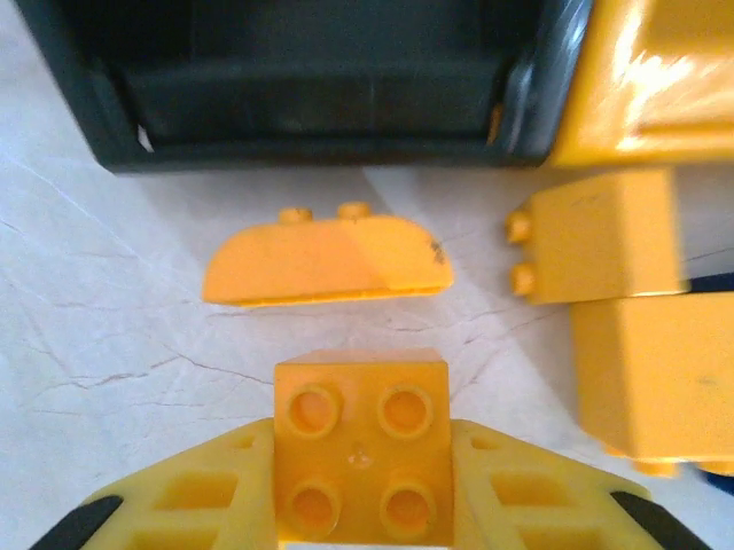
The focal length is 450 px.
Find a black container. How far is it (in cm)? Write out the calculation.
Pixel: (172, 83)
Endpoints: (60, 85), (568, 85)
Size in the image = 568 - 60 = 508 px
Actual size ≈ 11.6 cm
Depth = focal length * actual size / size in the image = 450 * 11.6 / 508 = 10.3 cm
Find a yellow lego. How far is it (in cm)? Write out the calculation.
Pixel: (598, 237)
Endpoints: (588, 180), (600, 298)
Size in the image = sqrt((600 - 588)^2 + (298 - 180)^2) = 119 px
Actual size ≈ 3.1 cm
Depth = focal length * actual size / size in the image = 450 * 3.1 / 119 = 11.7 cm
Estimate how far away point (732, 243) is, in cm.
13.7
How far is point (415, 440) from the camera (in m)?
0.08
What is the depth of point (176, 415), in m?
0.14
